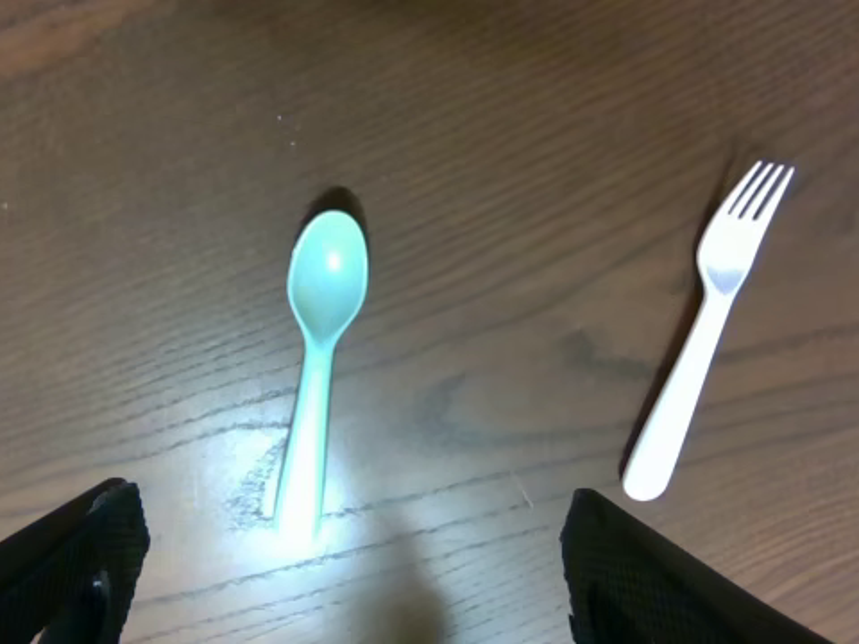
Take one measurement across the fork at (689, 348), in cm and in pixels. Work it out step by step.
Physical size ≈ 15.6 cm
Edges: (631, 494), (764, 162)
Apparent size = √((764 − 631)² + (494 − 162)²) = 358 px
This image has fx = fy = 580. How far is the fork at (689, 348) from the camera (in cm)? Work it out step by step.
Distance = focal length × physical size / apparent size = 580 × 15.6 / 358 = 25.3 cm
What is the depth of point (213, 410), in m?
0.263
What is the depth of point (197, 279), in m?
0.248
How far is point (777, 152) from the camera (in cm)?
24.0
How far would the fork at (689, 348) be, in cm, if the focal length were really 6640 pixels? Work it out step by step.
Distance = focal length × physical size / apparent size = 6640 × 15.6 / 358 = 289.3 cm
